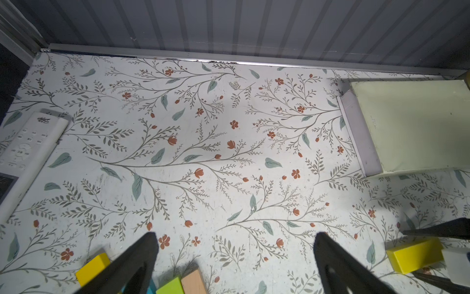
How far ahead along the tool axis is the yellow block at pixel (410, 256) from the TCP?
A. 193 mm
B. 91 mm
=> B. 91 mm
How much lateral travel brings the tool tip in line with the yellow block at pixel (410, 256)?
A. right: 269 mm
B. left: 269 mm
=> A. right: 269 mm
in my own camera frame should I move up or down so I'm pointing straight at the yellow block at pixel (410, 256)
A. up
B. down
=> B. down
